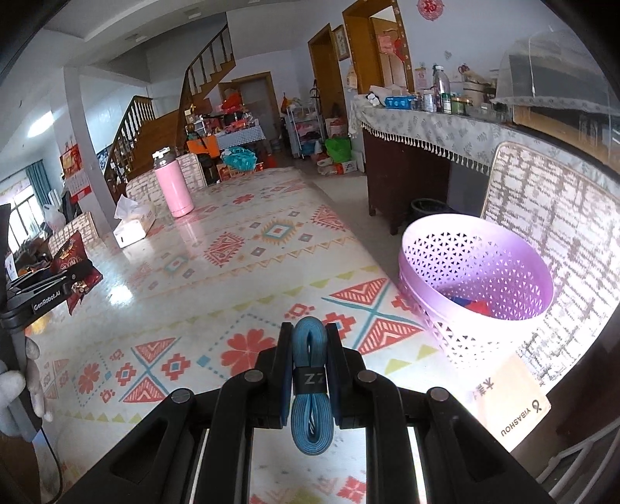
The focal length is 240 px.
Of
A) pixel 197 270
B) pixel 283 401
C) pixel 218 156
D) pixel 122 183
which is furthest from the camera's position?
pixel 122 183

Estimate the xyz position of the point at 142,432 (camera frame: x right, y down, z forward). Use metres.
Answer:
(-0.047, 0.047, 0.043)

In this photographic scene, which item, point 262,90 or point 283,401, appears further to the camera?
point 262,90

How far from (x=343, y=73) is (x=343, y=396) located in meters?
3.23

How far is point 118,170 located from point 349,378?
4.24 meters

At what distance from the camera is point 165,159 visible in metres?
0.46

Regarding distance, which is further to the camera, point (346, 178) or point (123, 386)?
point (346, 178)

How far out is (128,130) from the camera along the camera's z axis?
9.363ft

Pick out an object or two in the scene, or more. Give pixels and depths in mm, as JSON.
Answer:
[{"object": "folded blue strap", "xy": [312, 388], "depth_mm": 88}, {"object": "white tissue pack", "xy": [134, 223], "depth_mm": 474}, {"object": "cluttered sideboard", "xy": [446, 128], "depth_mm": 757}, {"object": "pink flask", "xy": [174, 186], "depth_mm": 500}, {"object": "lilac perforated basket", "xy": [477, 287], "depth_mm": 327}]

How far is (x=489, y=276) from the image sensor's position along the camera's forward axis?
0.30 m

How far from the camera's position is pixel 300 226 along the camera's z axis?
1.234 ft

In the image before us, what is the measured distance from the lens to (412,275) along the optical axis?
218 millimetres

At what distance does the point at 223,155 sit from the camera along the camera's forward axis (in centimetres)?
236.8

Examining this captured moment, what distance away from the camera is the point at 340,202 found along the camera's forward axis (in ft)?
7.15

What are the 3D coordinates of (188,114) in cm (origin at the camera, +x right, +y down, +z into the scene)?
(-150.0, -195.8, 231.6)

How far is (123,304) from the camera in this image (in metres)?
0.30

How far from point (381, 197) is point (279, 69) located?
13.455 feet

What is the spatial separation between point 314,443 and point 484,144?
3.248ft
